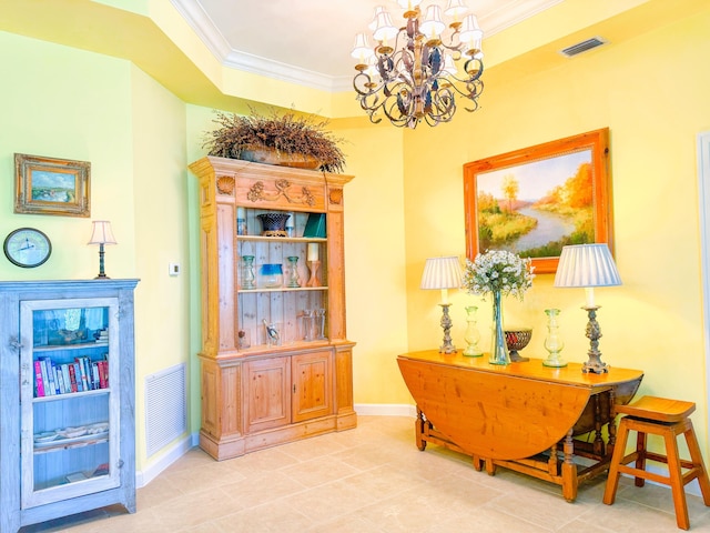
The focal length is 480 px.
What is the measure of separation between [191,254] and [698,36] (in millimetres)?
3601

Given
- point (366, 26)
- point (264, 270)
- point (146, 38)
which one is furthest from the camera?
point (264, 270)

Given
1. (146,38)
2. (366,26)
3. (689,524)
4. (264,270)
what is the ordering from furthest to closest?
(264,270) → (366,26) → (146,38) → (689,524)

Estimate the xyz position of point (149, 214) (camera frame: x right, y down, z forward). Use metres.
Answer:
(-1.40, -0.35, 3.26)

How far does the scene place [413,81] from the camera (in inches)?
93.7

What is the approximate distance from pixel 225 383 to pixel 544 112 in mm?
2966

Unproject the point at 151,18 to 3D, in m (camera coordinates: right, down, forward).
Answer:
(-1.09, -1.33, 2.57)

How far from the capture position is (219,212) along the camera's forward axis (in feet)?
11.4

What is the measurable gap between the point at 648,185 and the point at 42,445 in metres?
3.67

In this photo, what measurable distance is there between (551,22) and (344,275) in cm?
234

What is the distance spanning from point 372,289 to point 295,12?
7.73 ft

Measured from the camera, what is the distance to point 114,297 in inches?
103

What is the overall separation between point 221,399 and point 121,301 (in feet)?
3.68

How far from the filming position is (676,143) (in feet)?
9.03

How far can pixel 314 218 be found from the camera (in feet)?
13.3

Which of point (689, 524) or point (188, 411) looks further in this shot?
point (188, 411)

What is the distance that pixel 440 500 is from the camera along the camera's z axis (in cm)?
272

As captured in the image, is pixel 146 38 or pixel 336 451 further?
pixel 336 451

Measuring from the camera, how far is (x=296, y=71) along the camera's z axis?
155 inches

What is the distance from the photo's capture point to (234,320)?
11.6ft

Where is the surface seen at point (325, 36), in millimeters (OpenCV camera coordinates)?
(-208, -1625, 3381)

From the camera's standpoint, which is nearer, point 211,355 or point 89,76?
point 89,76

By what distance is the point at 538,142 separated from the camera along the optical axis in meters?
3.41
